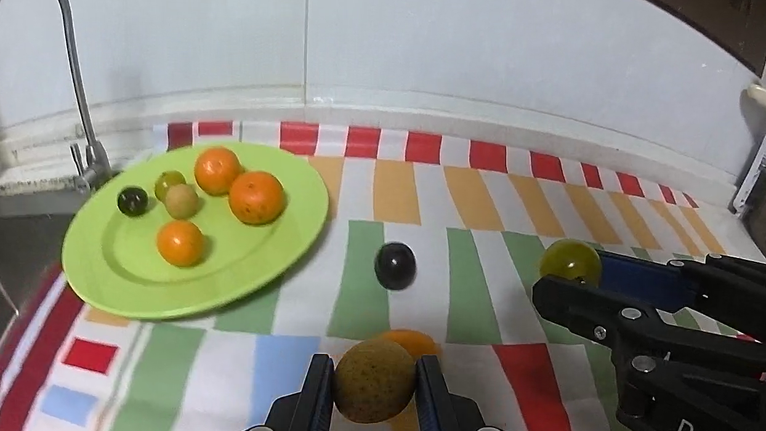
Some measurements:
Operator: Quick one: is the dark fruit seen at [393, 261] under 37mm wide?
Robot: yes
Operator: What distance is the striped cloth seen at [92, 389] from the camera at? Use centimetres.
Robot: 16.6cm
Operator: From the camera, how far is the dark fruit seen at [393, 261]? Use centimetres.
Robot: 23.4cm
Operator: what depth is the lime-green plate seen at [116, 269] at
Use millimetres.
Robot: 223mm
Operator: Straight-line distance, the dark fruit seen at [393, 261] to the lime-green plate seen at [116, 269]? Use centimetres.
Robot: 19.4cm
